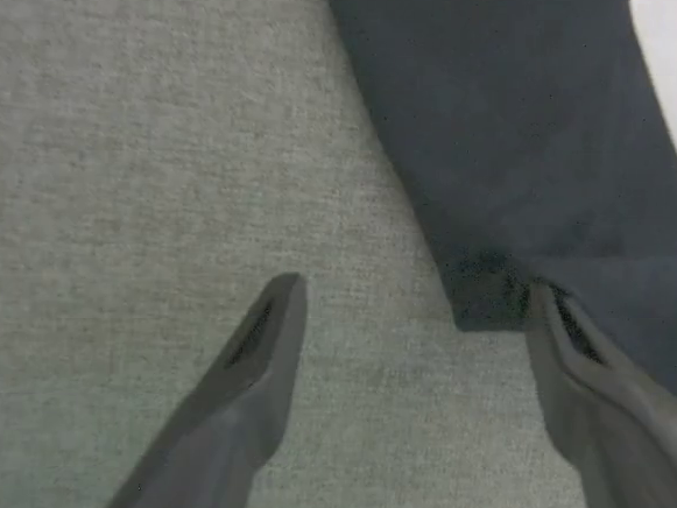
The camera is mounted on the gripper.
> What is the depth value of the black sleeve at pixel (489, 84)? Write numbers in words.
Thirteen centimetres.
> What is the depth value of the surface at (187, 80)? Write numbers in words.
Twelve centimetres.
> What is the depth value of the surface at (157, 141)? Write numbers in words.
Twelve centimetres.
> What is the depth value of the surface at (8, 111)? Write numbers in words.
Twelve centimetres.
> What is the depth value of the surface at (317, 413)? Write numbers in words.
Thirteen centimetres.
